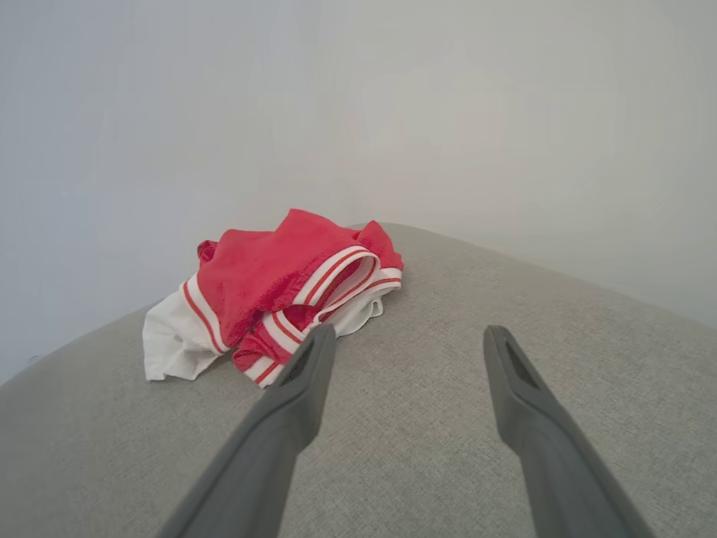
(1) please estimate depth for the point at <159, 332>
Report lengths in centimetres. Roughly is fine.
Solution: 32 centimetres.
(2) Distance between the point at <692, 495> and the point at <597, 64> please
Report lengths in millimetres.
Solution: 403 millimetres.
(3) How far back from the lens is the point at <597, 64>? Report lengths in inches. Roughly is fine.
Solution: 15 inches.
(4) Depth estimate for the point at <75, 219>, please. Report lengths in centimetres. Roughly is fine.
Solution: 74 centimetres.
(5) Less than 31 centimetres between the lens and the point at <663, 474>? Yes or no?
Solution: Yes.
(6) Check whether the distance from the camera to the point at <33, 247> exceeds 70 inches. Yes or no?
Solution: No.
